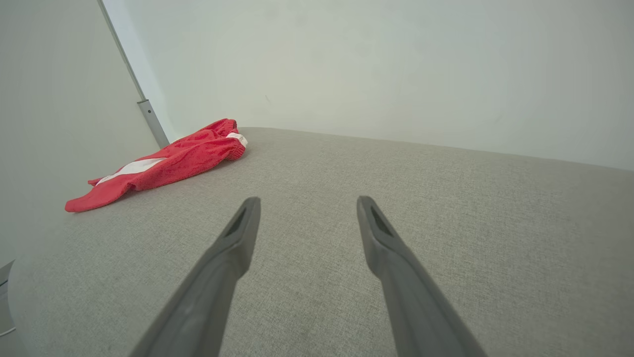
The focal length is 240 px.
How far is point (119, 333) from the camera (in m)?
0.186
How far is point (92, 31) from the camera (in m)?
0.768
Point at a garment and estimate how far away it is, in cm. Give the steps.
Location: (216, 143)
Opposite edges: (89, 192), (241, 134)
Span in the image = √((241 − 89)² + (192 − 134)²) = 163 px
Actual span ≈ 27.3 cm
Distance = focal length × actual span ÷ span in the image = 240 × 27.3 ÷ 163 = 40.2 cm
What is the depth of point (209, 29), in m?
0.695
